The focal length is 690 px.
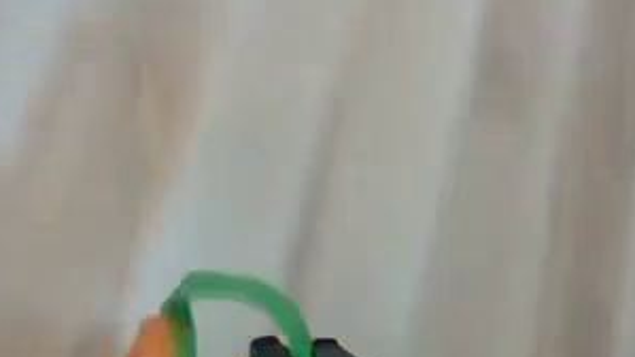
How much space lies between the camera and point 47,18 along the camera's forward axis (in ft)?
0.67

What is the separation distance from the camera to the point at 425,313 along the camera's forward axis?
0.748 ft

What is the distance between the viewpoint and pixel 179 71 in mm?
215

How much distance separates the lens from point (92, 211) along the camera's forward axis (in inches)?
7.64

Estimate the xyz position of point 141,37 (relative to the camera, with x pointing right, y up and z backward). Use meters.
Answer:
(-0.055, 0.043, -0.213)

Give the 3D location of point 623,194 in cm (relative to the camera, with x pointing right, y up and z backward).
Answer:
(11.3, -0.7, -27.2)

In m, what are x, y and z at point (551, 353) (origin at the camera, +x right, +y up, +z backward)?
(0.080, -0.061, -0.243)

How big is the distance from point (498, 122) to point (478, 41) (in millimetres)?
31

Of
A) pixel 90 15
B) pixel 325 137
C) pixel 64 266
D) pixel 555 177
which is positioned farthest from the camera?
pixel 555 177

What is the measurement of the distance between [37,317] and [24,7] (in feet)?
0.30

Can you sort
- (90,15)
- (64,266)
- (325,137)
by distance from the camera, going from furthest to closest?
(325,137) > (90,15) > (64,266)

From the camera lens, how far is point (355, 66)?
241 mm

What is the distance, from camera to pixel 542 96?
0.27 meters

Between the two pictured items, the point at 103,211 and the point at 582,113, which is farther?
the point at 582,113

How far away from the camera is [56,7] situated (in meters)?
0.20

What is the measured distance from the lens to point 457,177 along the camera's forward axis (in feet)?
0.81

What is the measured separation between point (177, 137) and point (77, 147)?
0.03 metres

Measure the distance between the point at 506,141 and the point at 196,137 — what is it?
0.372ft

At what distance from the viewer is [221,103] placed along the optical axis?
0.22 m

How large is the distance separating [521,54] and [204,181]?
0.434 feet

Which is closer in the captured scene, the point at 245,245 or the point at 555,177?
the point at 245,245

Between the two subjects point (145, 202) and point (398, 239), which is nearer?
point (145, 202)

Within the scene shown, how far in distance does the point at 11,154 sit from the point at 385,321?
0.12 metres
